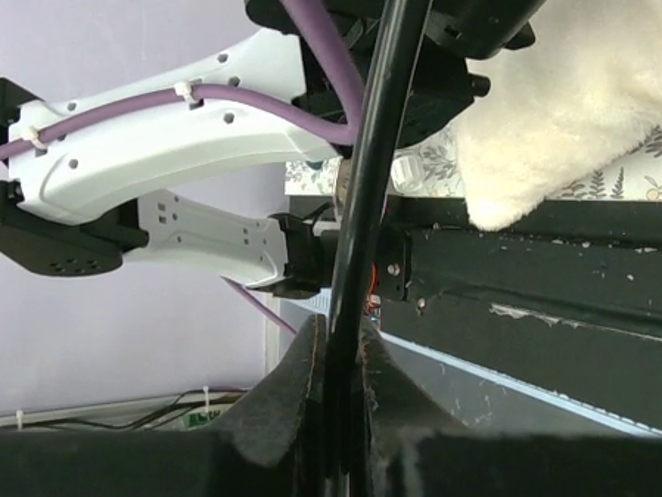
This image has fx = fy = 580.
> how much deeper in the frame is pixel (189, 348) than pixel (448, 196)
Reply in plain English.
Close to 0.355m.
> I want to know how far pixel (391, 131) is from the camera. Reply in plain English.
The depth is 0.088m.
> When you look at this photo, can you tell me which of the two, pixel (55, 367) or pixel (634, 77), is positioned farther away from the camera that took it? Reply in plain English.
Pixel (55, 367) is farther.
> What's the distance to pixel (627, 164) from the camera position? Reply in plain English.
0.395m or so.
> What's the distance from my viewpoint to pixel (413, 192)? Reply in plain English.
0.608m, roughly.
